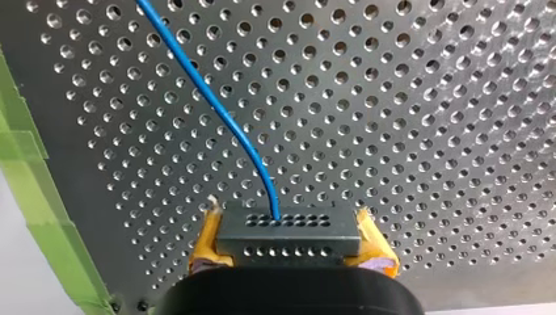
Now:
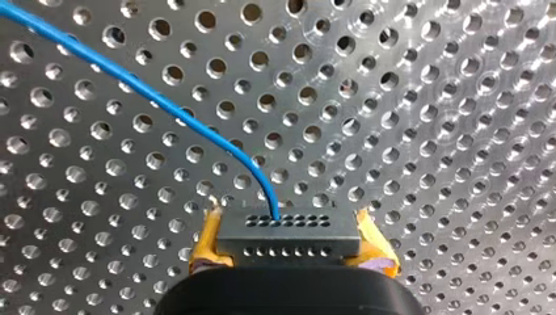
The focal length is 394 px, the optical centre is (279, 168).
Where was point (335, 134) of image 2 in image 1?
[449, 67]
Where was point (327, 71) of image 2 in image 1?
[451, 17]
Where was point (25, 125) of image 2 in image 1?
[228, 48]
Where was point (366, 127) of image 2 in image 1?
[474, 64]
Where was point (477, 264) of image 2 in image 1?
[543, 183]
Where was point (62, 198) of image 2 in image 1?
[241, 105]
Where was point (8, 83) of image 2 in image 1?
[223, 16]
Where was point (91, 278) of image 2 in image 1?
[248, 168]
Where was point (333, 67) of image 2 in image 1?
[458, 14]
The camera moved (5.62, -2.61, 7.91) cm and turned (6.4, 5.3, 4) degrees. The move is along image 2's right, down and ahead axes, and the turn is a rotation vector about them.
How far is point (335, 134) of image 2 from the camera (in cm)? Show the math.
Match in image 1: (449, 67)
Lens distortion: small
Corrected for the turn = (449, 67) rotated by (-6.4, -5.3, -4) degrees = (399, 106)
Parallax in x = 399 - 335 = 64 px
Pixels from centre = 399 - 279 = 120 px
Depth = (focal length * move right - pixels from centre * move ahead) / parallax = (394 * 5.62 - 120 * 7.91) / 64 = (2214.28 - 949.2) / 64 = 1265.08 / 64 = 19.8 cm
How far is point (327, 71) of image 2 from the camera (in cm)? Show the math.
Match in image 1: (451, 17)
Lens distortion: small
Corrected for the turn = (451, 17) rotated by (-6.4, -5.3, -4) degrees = (395, 60)
Parallax in x = 395 - 327 = 68 px
Pixels from centre = 395 - 279 = 116 px
Depth = (focal length * move right - pixels from centre * move ahead) / parallax = (394 * 5.62 - 116 * 7.91) / 68 = (2214.28 - 917.56) / 68 = 1296.72 / 68 = 19.1 cm
